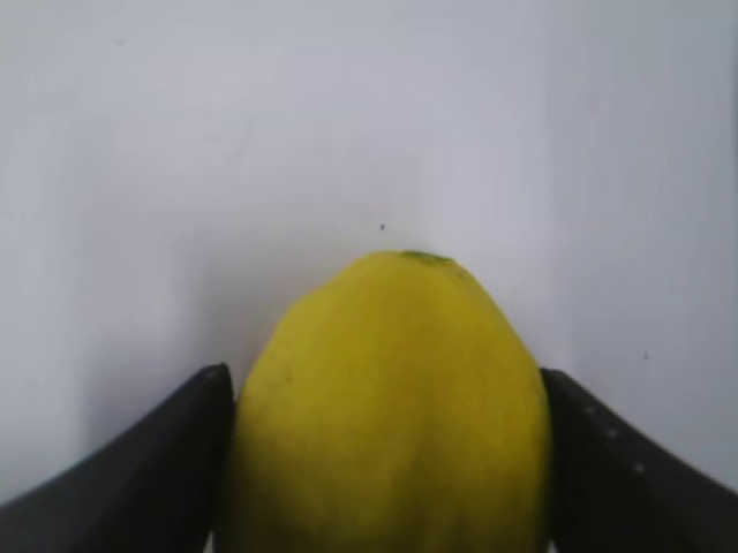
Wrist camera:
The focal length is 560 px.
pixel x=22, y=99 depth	12.6 cm
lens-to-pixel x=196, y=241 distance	13.4 cm
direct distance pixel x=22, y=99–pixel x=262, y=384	8.6 cm
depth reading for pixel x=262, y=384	9.8 cm
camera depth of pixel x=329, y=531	8.3 cm
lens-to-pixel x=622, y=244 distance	15.5 cm
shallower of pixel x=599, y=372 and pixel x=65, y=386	pixel x=65, y=386
